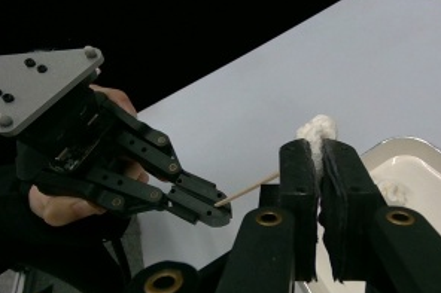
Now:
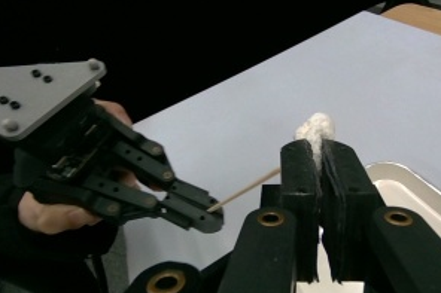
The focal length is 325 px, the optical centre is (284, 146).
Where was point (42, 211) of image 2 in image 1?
[48, 203]
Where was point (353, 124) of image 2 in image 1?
[369, 99]
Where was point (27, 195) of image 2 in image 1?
[33, 186]
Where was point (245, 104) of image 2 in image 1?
[255, 84]
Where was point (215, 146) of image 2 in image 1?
[226, 128]
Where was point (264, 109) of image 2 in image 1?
[275, 88]
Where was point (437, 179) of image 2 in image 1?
out of view
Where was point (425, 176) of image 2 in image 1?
out of view
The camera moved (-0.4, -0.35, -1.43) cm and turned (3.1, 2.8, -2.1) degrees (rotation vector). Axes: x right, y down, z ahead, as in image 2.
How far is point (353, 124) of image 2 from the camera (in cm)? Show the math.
Same point in image 1: (369, 99)
Lens distortion: small
Corrected for the turn = (369, 99) rotated by (-3.1, -2.8, 2.1) degrees = (353, 120)
Parallax in y = 120 - 124 = -4 px, too small to triangulate
Depth by eye ≈ 38.5 cm
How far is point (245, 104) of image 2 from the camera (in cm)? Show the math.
Same point in image 1: (255, 84)
Lens distortion: small
Corrected for the turn = (255, 84) rotated by (-3.1, -2.8, 2.1) degrees = (241, 100)
Parallax in x = 241 - 245 = -4 px, too small to triangulate
Depth by eye ≈ 48.4 cm
